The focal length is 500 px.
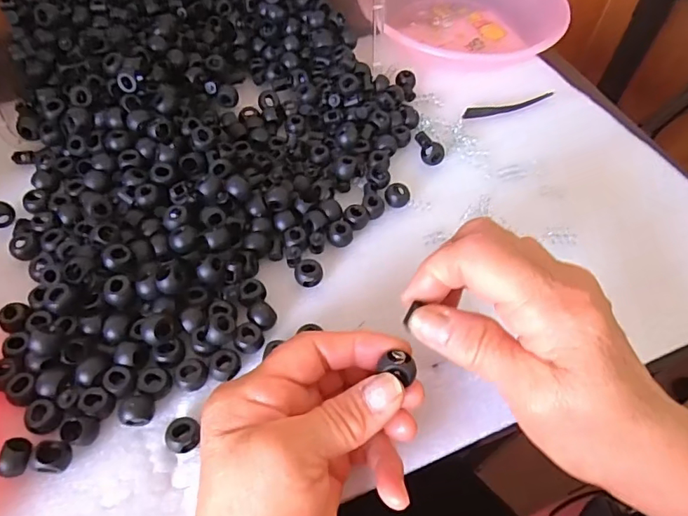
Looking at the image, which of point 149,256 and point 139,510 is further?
point 149,256

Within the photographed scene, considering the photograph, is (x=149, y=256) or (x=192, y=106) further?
(x=192, y=106)

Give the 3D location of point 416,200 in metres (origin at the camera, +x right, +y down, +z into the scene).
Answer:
(0.053, -0.041, 0.362)

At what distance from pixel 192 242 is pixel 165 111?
0.12 m

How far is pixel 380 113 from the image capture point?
15.44 inches

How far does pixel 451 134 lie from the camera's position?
40.1 cm

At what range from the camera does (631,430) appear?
189 mm

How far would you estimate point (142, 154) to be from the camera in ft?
1.15

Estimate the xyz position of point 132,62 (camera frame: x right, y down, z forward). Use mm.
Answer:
(-156, -144, 371)

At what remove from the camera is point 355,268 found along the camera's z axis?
32.6 cm

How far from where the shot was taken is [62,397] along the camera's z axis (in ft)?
0.85

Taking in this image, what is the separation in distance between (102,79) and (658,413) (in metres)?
0.40

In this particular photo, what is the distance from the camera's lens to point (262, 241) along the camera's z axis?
325 millimetres

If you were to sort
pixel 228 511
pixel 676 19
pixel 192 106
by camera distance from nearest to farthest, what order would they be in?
pixel 228 511, pixel 192 106, pixel 676 19

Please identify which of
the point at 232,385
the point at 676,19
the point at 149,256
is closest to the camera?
the point at 232,385

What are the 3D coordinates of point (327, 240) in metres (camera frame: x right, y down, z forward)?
(-0.011, -0.012, 0.336)

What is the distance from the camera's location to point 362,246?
1.105 feet

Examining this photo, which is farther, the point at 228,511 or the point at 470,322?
the point at 470,322

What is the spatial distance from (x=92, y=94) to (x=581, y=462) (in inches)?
14.91

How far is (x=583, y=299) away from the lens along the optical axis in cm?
19.0

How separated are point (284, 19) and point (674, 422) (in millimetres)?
407

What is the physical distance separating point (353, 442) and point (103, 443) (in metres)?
0.14

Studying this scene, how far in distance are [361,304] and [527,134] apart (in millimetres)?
216
